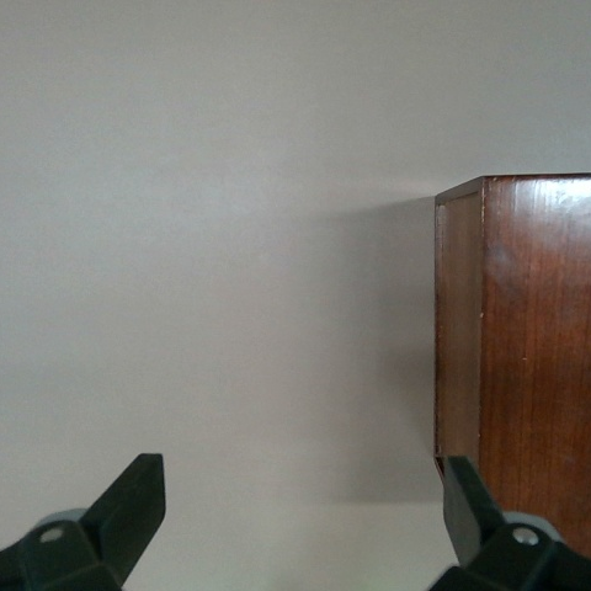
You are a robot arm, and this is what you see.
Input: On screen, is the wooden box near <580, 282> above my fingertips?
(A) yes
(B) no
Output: A
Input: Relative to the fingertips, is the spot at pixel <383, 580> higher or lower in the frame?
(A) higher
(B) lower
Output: B
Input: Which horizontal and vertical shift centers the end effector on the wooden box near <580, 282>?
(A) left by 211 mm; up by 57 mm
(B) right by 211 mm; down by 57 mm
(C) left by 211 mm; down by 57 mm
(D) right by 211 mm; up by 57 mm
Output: D
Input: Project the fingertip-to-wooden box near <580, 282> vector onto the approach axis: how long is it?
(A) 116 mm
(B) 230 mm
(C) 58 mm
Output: B
